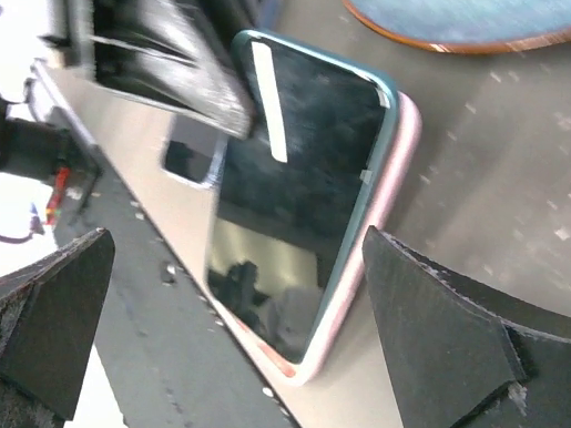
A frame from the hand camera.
The pink phone case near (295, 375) has a depth from the camera of twenty-one centimetres.
Relative to the gripper, the pink phone case is on the right.
